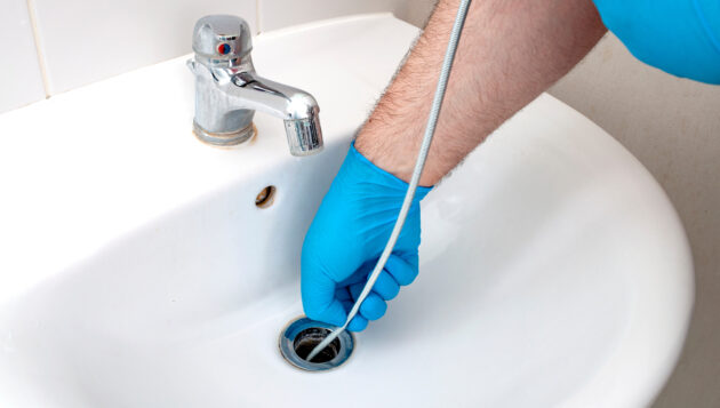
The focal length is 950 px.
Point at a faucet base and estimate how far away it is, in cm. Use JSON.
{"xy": [224, 135], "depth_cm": 79.8}
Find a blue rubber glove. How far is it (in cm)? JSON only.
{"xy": [358, 244], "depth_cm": 82.4}
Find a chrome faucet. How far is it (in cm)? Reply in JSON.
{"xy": [244, 90], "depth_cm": 74.3}
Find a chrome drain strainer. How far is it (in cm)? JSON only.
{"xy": [309, 340], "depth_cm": 86.8}
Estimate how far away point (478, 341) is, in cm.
83.1
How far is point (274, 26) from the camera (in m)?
0.929
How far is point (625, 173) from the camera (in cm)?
81.7
